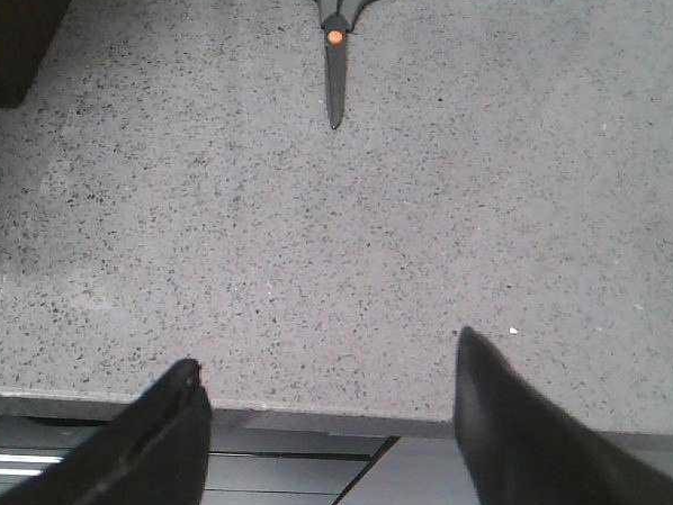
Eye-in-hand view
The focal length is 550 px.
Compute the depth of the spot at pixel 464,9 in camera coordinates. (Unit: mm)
Roughly 433 millimeters.
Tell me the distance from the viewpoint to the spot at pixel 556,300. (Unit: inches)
Around 12.2 inches.
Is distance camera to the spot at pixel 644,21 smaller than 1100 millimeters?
yes
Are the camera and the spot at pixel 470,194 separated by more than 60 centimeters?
no
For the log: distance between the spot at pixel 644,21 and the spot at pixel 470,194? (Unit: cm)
Approximately 24.7 centimeters.
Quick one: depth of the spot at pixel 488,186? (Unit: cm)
The camera is 34.6 centimeters from the spot at pixel 488,186.
